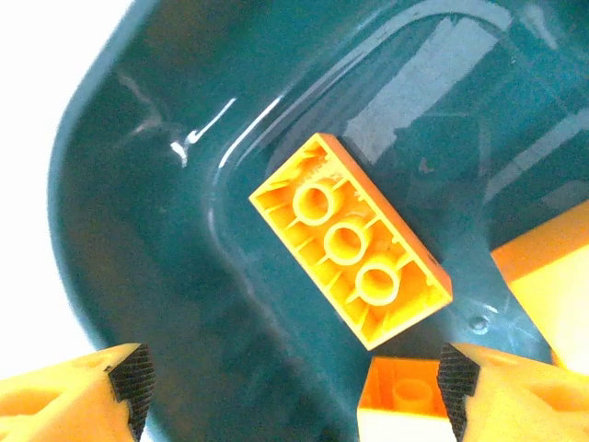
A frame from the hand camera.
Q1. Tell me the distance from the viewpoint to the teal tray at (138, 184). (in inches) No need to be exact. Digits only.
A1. 4

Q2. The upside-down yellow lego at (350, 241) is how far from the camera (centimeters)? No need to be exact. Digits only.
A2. 12

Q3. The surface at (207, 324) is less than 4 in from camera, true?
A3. no

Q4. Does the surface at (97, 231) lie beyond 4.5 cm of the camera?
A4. yes

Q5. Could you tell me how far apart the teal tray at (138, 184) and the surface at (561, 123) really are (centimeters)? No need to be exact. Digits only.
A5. 13

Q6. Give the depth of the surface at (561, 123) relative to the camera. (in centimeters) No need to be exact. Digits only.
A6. 11

